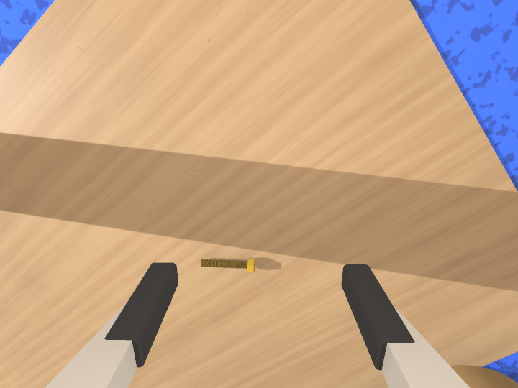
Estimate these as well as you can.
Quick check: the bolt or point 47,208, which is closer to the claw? the bolt
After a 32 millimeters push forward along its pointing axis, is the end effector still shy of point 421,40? yes
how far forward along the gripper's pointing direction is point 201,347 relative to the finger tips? 64 millimeters
